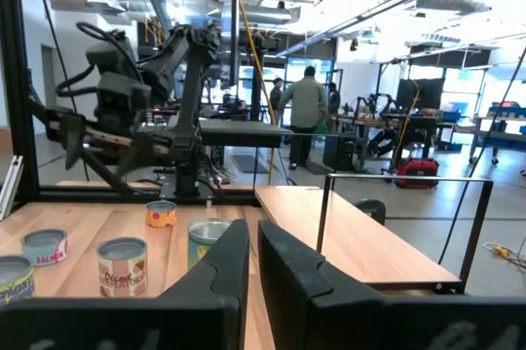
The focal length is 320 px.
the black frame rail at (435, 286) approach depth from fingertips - 0.229 m.
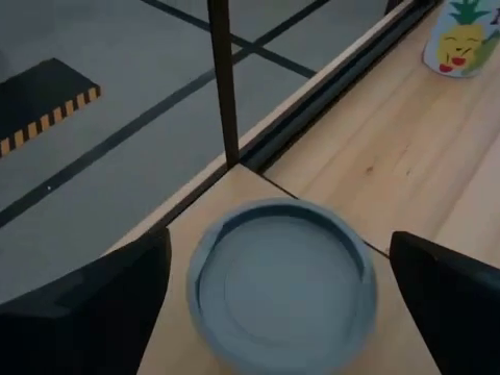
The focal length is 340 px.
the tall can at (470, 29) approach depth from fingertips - 0.250 m.
